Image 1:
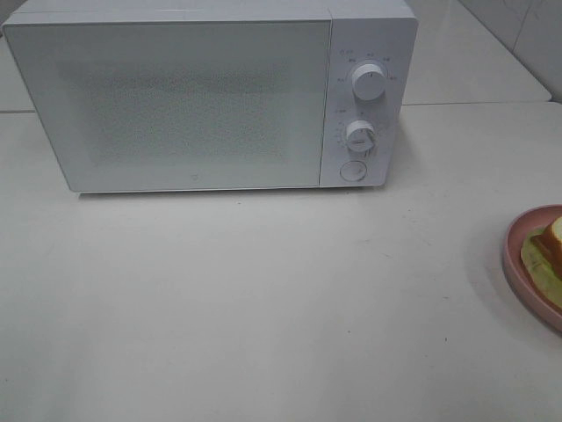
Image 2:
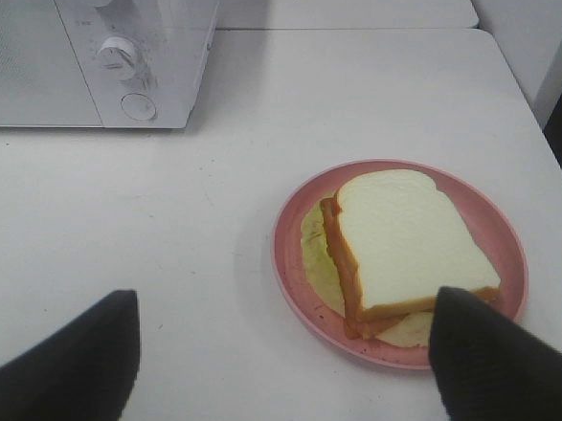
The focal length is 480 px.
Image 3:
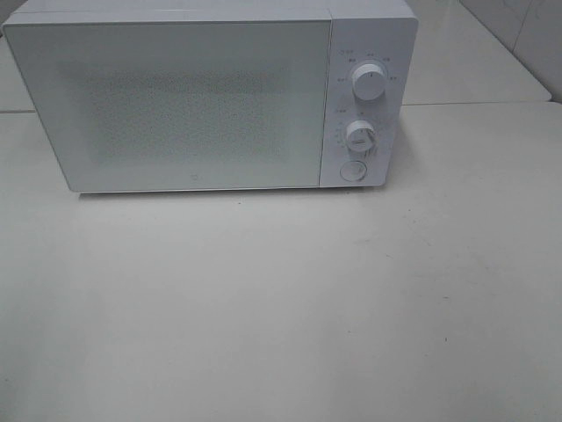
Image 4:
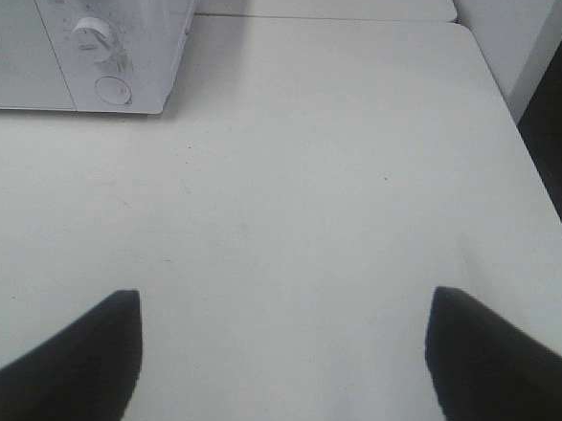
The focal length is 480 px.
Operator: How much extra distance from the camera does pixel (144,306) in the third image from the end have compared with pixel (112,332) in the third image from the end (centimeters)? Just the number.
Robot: 30.7
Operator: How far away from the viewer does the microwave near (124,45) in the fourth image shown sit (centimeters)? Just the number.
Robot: 45.4
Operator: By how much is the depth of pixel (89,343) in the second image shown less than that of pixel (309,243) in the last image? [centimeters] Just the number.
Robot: 34.5
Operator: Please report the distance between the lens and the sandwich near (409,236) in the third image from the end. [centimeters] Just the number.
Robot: 38.5
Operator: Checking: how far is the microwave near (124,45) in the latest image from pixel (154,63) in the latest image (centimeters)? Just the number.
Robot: 3.3
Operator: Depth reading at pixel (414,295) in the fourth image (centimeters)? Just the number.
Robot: 40.6
